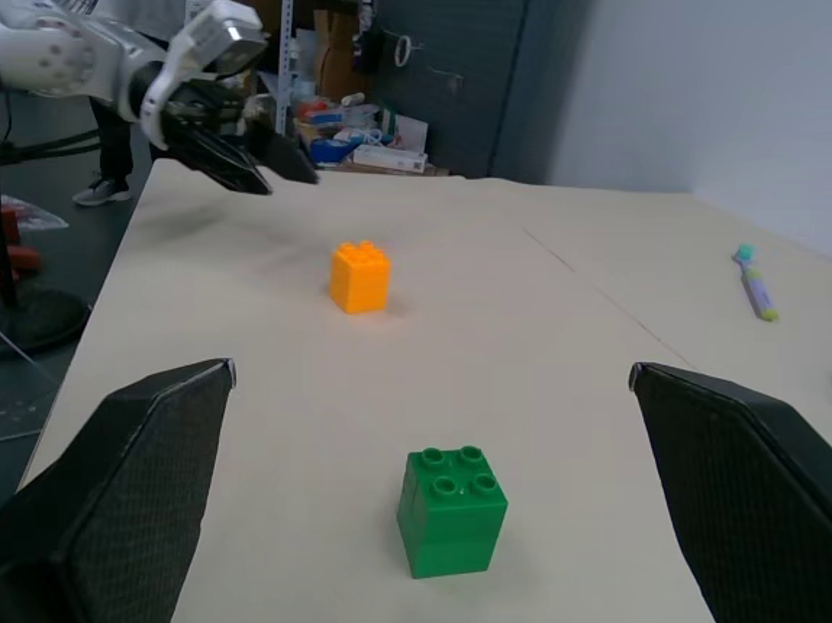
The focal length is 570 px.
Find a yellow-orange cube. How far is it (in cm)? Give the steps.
Pixel: (358, 284)
Edges: (330, 275), (389, 280)
Apparent size = sqrt((389 - 330)**2 + (280 - 275)**2) = 59 px
Physical size ~ 3.5 cm
Distance from the camera = focal length * physical size / apparent size = 570 * 3.5 / 59 = 33.8 cm
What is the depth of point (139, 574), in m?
0.061
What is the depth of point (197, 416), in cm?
7.8
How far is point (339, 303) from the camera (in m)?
0.336
